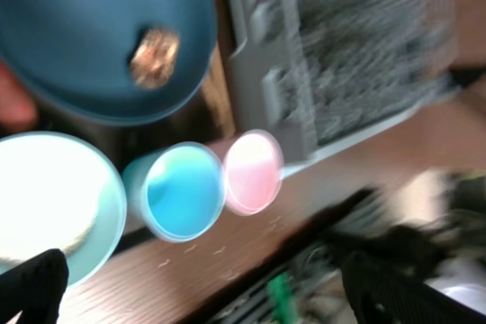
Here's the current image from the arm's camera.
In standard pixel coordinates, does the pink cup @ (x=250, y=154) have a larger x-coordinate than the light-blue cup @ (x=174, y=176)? yes
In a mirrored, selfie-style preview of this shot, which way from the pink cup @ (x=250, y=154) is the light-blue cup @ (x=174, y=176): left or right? right
